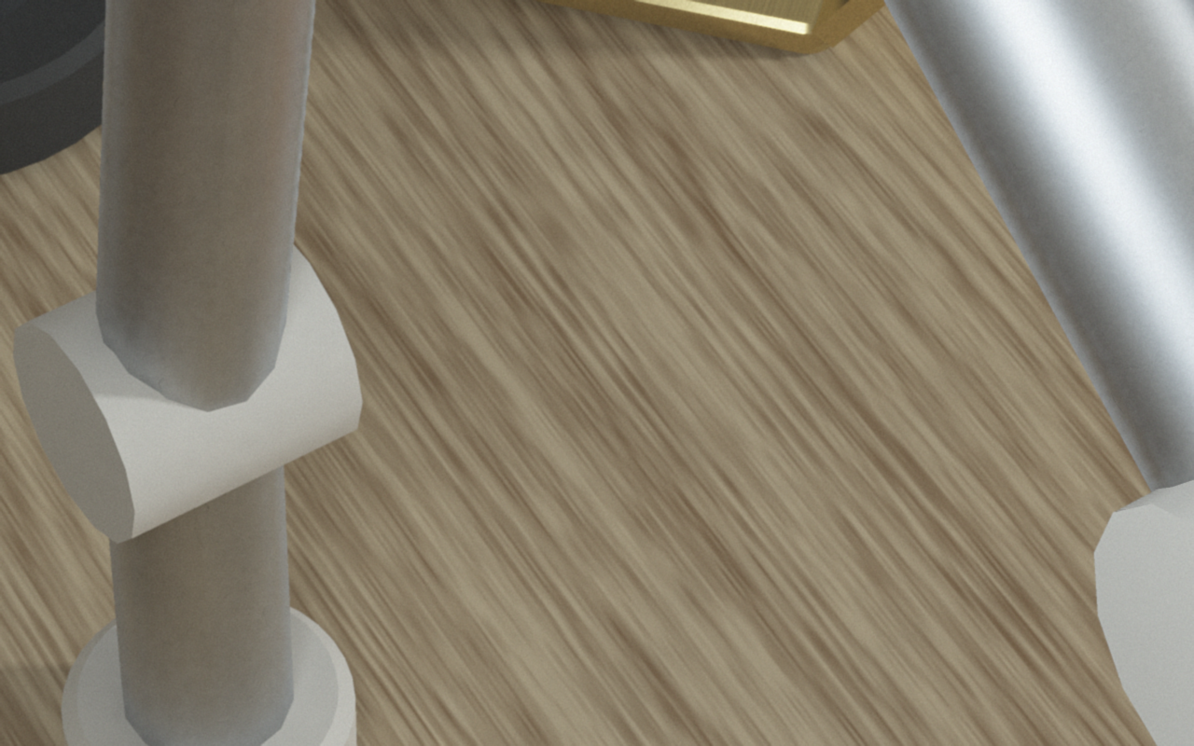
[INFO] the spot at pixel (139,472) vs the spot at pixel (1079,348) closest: spot at pixel (1079,348)
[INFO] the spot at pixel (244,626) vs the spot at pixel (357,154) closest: spot at pixel (244,626)
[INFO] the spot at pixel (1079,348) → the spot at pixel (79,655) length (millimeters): 532
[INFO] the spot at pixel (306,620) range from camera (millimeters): 1207
